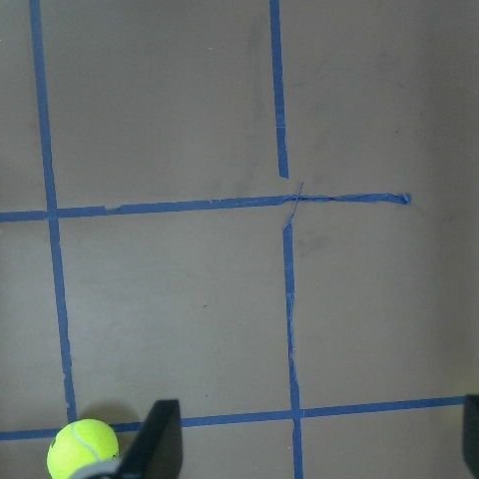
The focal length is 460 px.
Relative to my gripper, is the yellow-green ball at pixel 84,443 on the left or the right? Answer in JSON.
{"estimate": "left"}
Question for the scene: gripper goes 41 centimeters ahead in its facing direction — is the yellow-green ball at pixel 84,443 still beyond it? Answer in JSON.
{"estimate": false}
